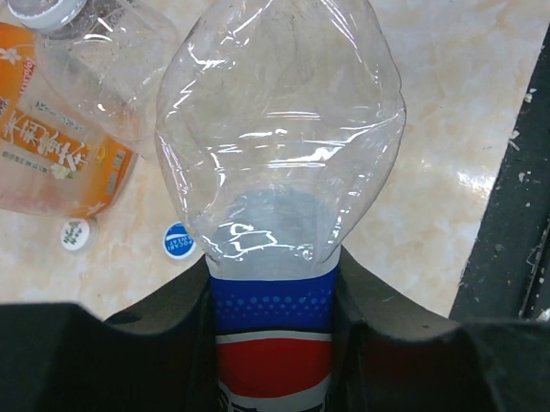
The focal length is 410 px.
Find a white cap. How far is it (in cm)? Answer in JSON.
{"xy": [80, 230], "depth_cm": 34.2}
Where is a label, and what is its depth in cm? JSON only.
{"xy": [12, 152], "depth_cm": 26.0}
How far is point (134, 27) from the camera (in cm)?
17.4
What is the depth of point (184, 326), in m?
0.07
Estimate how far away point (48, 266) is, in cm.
35.4
